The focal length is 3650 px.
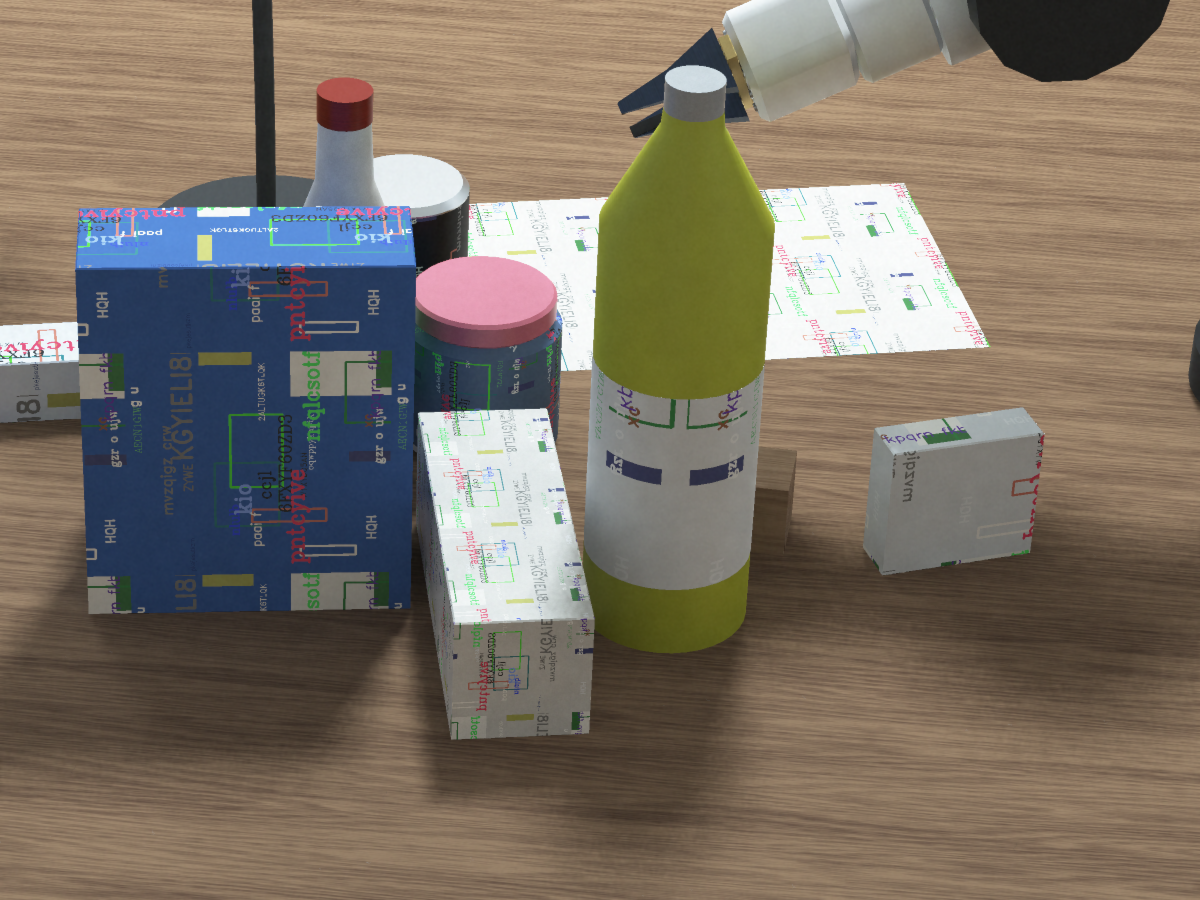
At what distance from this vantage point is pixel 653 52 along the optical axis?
2511mm

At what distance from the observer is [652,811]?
1.790 metres

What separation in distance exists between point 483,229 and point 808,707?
1.733 ft

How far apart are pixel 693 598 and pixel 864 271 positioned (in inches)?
17.01

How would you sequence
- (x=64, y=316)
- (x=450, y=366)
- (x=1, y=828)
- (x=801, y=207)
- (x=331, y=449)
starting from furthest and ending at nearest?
(x=801, y=207), (x=64, y=316), (x=450, y=366), (x=331, y=449), (x=1, y=828)

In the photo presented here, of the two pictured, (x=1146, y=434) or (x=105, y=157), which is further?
(x=105, y=157)

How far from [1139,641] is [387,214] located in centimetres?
45.7

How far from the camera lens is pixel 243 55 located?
2.481 meters

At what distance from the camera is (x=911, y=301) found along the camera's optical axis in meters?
2.231

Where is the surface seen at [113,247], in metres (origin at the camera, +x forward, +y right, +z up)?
(1.821, -0.243, 0.101)

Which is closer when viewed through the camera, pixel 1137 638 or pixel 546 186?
pixel 1137 638

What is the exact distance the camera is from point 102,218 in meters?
1.846

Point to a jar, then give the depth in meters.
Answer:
(486, 339), 1.995 meters

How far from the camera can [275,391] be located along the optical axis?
1.850 m

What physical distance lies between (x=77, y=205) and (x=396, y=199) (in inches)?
11.69

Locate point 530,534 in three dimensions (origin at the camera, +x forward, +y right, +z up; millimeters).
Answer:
(1864, -36, -43)

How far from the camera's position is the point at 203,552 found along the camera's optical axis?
189.7 centimetres

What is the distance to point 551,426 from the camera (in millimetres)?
2051
